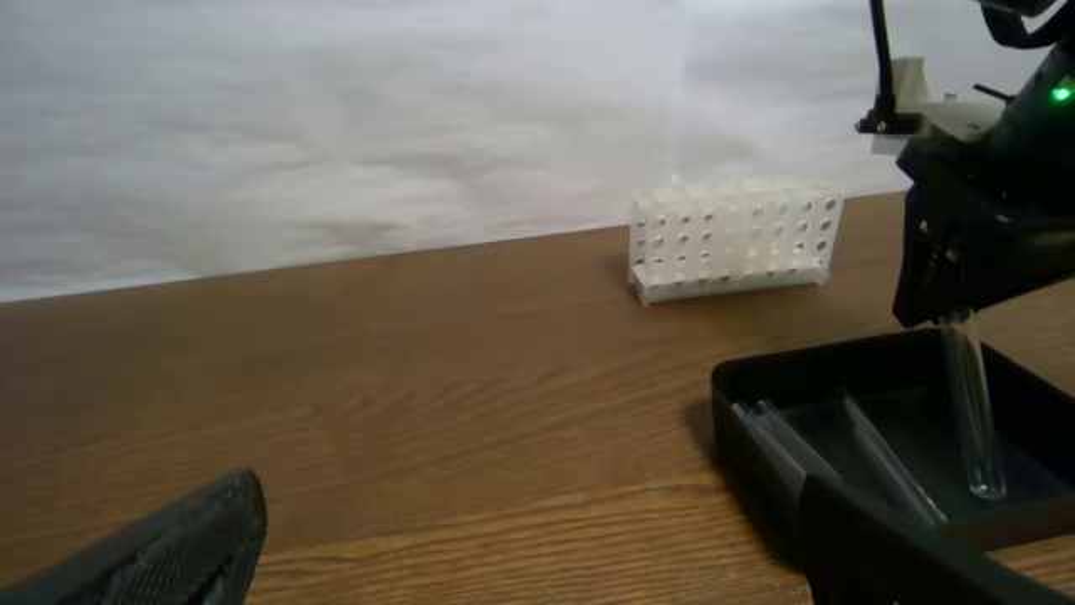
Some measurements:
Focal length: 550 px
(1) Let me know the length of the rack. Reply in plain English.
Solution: The maximum extent of the rack is roughly 19.3 centimetres.
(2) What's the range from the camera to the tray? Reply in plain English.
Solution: The estimated depth of the tray from the camera is 34.9 centimetres.
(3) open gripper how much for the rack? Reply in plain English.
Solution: The rack is roughly 9.7 centimetres across.
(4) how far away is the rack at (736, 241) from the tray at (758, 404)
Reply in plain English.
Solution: The distance from the tray to the rack is 18.1 centimetres.
